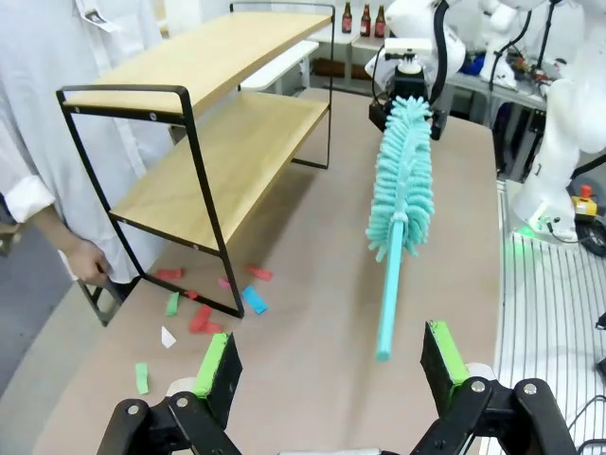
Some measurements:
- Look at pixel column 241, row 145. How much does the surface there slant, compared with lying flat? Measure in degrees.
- about 0 deg
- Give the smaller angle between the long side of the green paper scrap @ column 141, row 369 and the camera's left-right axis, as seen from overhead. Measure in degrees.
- about 72 deg
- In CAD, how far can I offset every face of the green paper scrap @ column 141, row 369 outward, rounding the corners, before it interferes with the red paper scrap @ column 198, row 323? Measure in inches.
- about 3.5 in
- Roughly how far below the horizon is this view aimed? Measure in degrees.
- about 47 deg
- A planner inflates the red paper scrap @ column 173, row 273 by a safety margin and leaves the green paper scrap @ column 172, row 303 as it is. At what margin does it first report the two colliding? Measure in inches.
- about 1.4 in
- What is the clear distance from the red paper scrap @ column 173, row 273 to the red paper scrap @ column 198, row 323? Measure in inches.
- about 3.1 in
